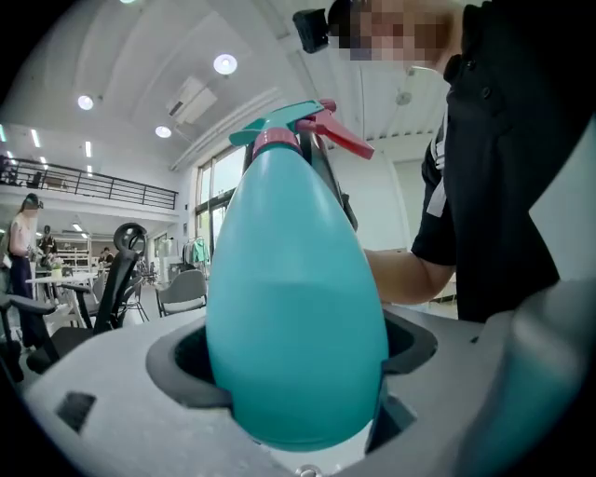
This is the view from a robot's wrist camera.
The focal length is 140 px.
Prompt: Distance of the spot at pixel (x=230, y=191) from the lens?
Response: Its depth is about 130.1 in.

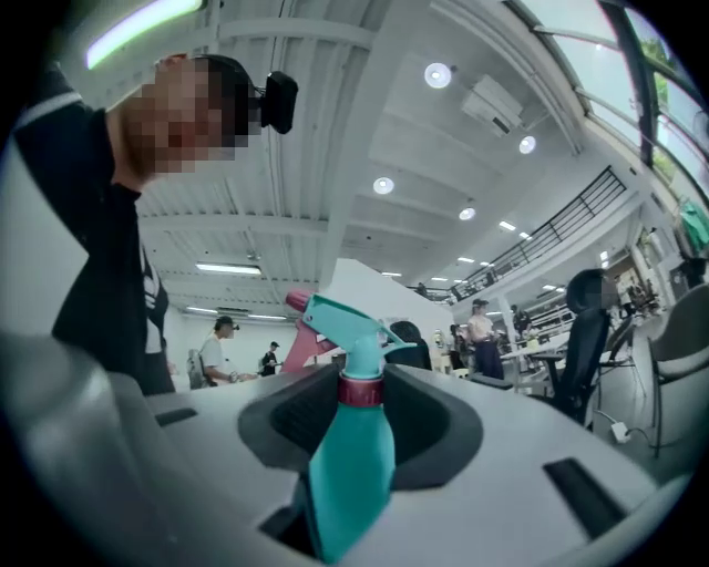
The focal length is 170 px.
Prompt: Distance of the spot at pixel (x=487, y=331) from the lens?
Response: Its depth is about 85.4 in.

